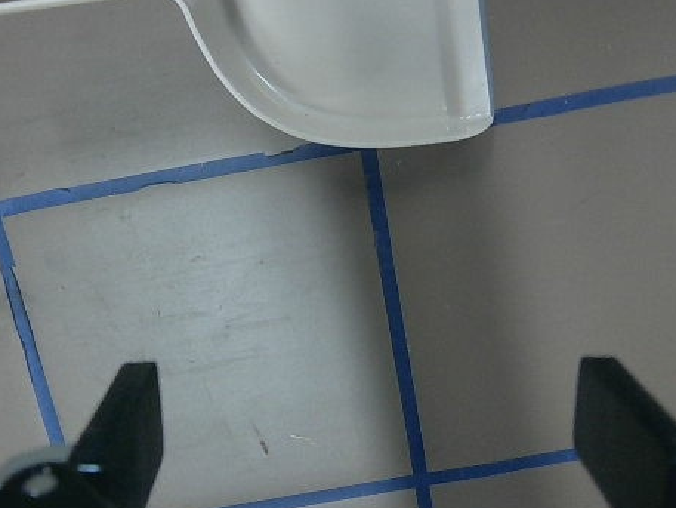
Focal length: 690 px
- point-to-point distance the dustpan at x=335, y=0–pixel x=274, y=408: 10 inches
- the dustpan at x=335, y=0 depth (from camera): 15 inches
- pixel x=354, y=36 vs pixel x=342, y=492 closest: Pixel x=354, y=36
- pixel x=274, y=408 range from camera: 18 inches
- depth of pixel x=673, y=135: 17 inches
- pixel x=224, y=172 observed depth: 17 inches
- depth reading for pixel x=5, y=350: 18 inches
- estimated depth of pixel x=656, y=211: 17 inches
